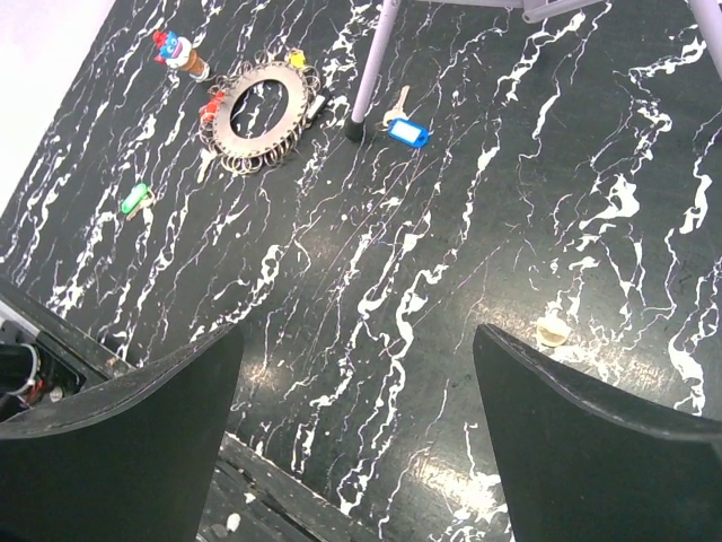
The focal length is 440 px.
> How much farther off is point <266, 524> than point <137, 452>? Round it. Answer in a sentence.
It's 34 centimeters deeper.
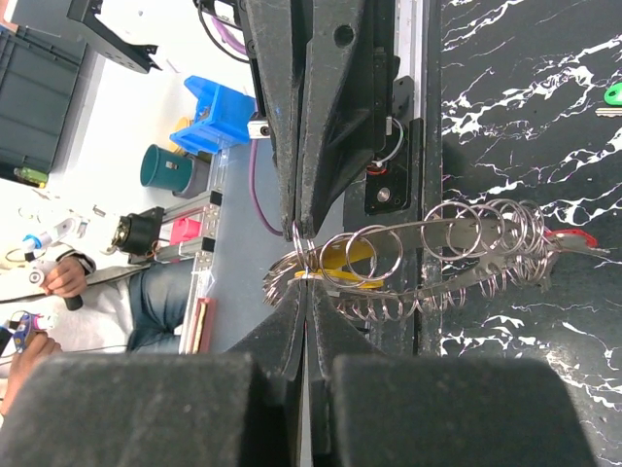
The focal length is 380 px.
> How much farther off is point <115, 186> than point <145, 54>? Round it. Answer in a sentence.
It's 175 centimeters deeper.
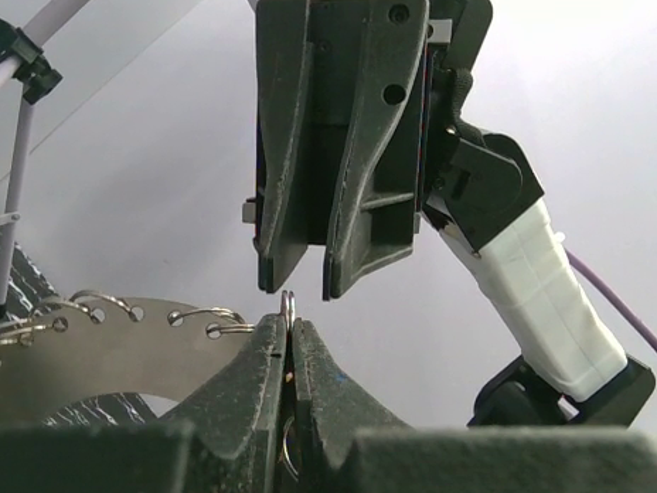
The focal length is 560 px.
> How much farther off is point <128, 415> than point <17, 37>? Round it. Answer in a sentence.
It's 30 centimeters deeper.
